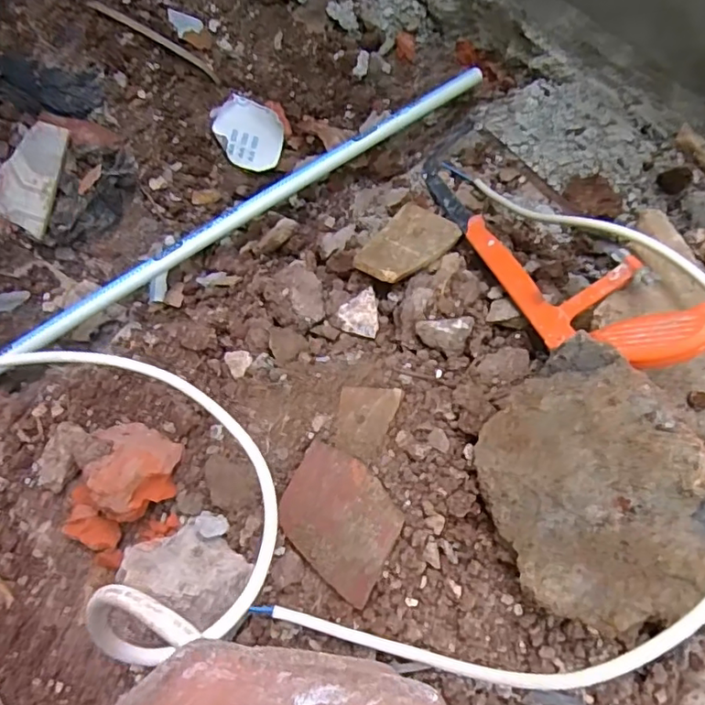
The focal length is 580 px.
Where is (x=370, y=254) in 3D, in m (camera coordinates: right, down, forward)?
(0.018, -0.100, 0.591)

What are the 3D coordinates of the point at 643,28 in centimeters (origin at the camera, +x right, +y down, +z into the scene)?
(33.0, -36.7, 65.6)

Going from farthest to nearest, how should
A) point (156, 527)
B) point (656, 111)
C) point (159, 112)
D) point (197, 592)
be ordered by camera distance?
1. point (159, 112)
2. point (656, 111)
3. point (156, 527)
4. point (197, 592)

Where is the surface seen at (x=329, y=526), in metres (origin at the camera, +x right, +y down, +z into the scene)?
(-0.019, 0.143, 0.475)

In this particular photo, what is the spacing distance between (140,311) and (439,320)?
414 mm

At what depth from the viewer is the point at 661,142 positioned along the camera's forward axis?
0.732 metres

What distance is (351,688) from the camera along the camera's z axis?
0.121 metres

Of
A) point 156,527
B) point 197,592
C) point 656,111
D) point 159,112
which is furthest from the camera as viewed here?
point 159,112

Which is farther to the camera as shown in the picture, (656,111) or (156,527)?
(656,111)

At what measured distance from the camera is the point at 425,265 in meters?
0.597

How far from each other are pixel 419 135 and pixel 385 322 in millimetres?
429

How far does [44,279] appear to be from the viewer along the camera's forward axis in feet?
2.415

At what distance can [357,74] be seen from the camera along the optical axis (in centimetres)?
87.2

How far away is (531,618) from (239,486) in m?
0.261

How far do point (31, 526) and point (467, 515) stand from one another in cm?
39.8

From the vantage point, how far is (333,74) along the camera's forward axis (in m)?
0.865

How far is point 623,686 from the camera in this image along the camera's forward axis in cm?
43.7

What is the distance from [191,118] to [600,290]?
0.600m

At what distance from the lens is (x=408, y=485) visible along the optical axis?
485 mm

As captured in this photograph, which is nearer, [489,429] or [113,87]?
[489,429]

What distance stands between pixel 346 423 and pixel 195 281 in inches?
12.80

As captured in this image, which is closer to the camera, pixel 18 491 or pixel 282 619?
pixel 282 619

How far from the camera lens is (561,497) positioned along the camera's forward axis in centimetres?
41.9
